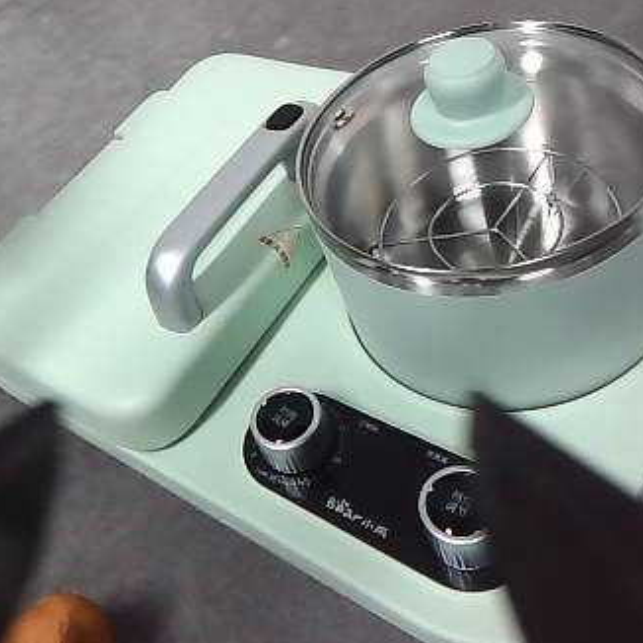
In the left-right direction, the pot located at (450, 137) is displaced from the claw by 7.5 cm right.
Only counting the approach direction, the lid located at (486, 190) is forward of the fingertip plane by 27.2 cm.
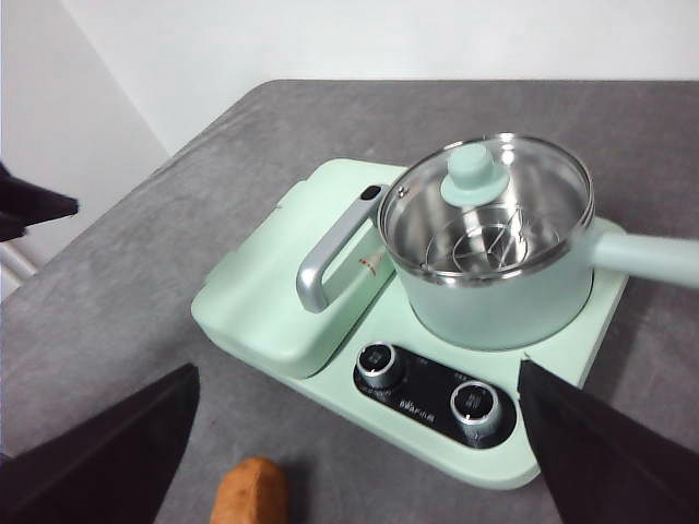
In the left-right direction, the lid located at (445, 228) is displaced from the claw by 7.1 cm right.
Only counting the approach direction, the lid located at (445, 228) is forward of the fingertip plane by 28.0 cm.
